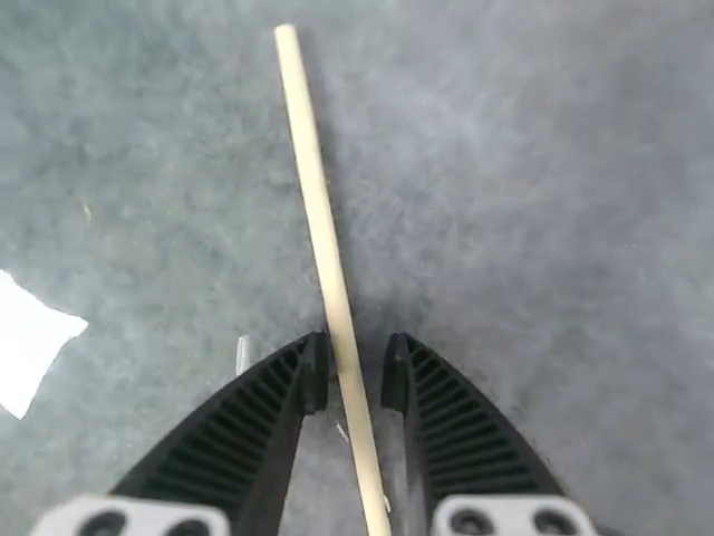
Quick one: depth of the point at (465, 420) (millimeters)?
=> Depth: 96 mm.
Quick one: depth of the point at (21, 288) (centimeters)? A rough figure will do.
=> Its depth is about 12 cm.
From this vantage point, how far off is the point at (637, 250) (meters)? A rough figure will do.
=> Close to 0.13 m.
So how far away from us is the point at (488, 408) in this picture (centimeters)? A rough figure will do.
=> About 10 cm.
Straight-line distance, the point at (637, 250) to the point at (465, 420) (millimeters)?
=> Best guess: 67 mm.
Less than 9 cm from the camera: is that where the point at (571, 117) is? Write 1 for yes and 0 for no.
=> 0
